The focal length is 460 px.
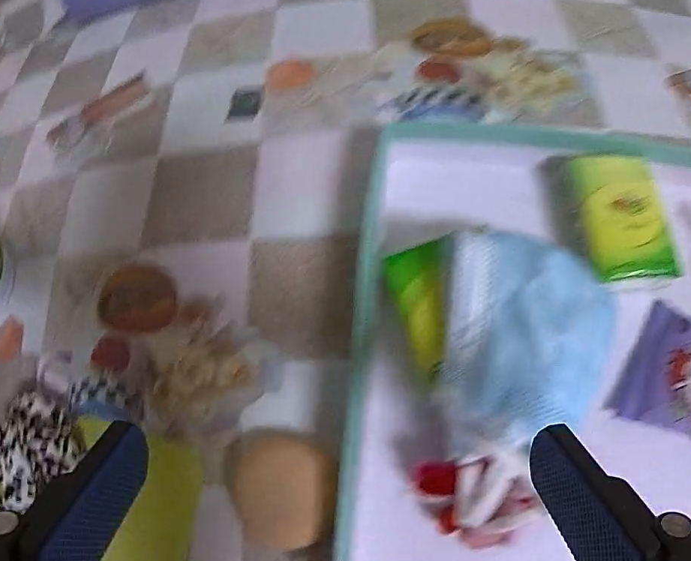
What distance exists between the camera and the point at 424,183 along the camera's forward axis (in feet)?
0.729

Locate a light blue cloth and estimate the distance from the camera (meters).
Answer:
(527, 332), 0.151 meters

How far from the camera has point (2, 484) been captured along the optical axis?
163 mm

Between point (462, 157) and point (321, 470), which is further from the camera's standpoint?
point (462, 157)

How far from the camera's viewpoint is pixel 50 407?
20.0cm

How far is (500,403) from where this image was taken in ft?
0.474

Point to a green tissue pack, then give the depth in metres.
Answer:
[623, 220], 0.179 metres

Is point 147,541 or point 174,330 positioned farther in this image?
point 174,330

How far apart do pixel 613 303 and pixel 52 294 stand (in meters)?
0.295

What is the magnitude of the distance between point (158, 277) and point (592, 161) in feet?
0.743

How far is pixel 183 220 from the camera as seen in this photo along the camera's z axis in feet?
0.785

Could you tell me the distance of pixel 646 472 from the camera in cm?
16.4

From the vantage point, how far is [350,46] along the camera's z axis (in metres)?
0.264

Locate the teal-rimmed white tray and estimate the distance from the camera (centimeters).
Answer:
[365,346], 18.2 centimeters

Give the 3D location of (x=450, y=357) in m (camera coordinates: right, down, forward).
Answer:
(0.037, 0.027, 0.160)

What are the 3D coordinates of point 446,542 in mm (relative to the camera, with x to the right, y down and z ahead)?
(43, 110, 169)

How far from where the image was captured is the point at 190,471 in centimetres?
19.4

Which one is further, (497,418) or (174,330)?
(174,330)

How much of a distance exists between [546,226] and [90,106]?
31.3cm

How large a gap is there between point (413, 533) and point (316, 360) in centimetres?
8.9
